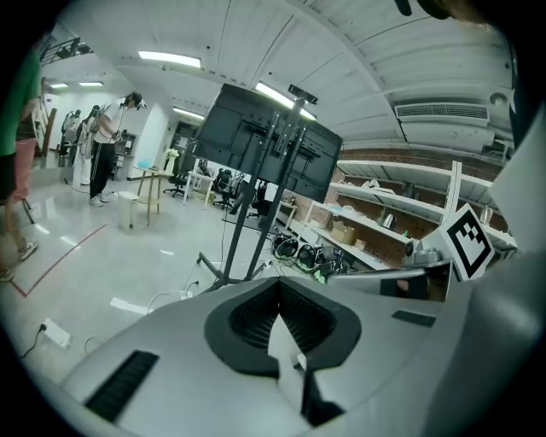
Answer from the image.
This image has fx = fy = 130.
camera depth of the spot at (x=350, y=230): 1.4 m
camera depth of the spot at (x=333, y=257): 1.4 m
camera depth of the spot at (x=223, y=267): 1.1 m
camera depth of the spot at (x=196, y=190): 2.8 m
